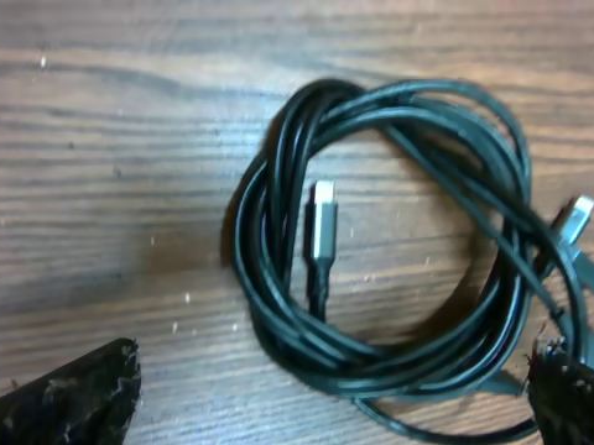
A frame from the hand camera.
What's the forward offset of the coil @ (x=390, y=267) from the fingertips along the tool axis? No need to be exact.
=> The coil @ (x=390, y=267) is 0.07 meters ahead.
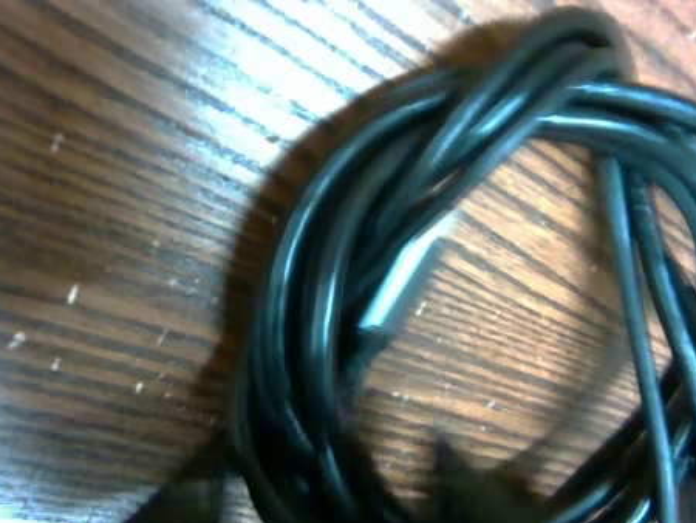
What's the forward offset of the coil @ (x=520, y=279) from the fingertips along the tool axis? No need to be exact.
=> The coil @ (x=520, y=279) is 0.03 meters ahead.
